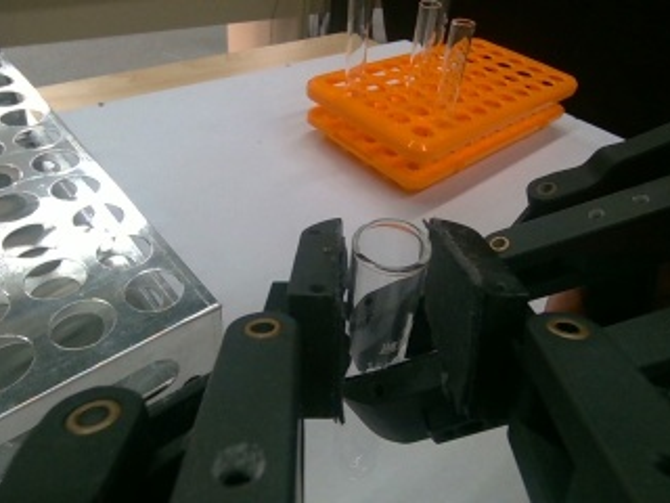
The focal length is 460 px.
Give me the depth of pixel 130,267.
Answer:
0.161 meters
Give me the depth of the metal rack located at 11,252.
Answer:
0.158 meters
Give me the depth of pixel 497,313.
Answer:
0.073 meters
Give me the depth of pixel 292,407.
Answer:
0.056 meters
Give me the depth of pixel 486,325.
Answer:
0.074 meters
